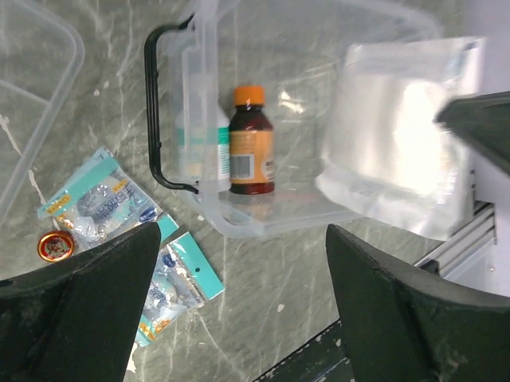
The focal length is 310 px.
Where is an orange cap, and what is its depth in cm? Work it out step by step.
Location: (249, 95)
Edges: (235, 96), (263, 94)
Apparent size = √((263 - 235)² + (96 - 94)²) = 28 px
Real size ≈ 2.6 cm
Depth = focal length × real size / apparent size = 310 × 2.6 / 28 = 28.8 cm
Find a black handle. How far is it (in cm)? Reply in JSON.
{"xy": [151, 120], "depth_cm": 27.7}
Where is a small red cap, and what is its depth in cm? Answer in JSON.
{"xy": [54, 245], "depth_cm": 25.0}
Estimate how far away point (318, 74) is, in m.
0.36
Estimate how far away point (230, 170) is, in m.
0.29
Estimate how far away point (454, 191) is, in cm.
16.6
